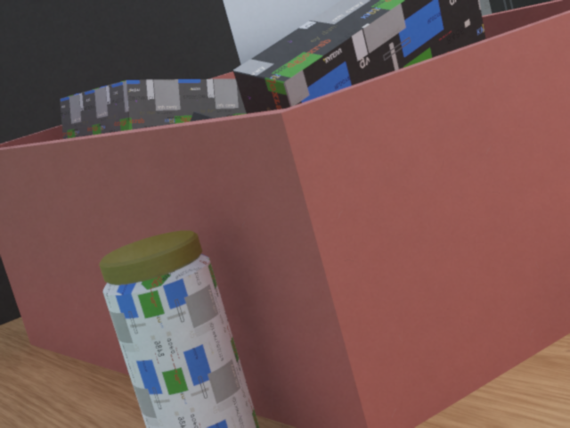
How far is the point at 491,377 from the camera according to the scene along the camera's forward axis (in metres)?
0.702

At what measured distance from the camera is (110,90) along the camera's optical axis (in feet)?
3.287

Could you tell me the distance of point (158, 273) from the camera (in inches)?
25.55

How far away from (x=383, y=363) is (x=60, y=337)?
1.641 feet

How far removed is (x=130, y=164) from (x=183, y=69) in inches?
24.97

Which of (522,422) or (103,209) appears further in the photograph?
(103,209)

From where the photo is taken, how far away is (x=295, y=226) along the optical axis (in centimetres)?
63.2

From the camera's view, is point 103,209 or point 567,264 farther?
point 103,209

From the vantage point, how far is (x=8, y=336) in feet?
3.957

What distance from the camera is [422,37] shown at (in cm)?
82.9

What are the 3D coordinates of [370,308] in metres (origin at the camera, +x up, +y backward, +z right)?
(-0.059, -0.643, 0.054)

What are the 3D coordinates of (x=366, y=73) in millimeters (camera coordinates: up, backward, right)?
(108, -794, 63)

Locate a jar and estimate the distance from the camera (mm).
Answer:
(175,334), 654 mm

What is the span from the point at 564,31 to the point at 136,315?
1.196 ft

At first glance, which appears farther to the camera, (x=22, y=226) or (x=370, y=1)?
(x=22, y=226)

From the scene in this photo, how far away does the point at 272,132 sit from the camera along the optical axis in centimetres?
61.7

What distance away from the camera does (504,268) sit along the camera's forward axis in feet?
2.326

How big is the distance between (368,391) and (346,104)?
17.8cm
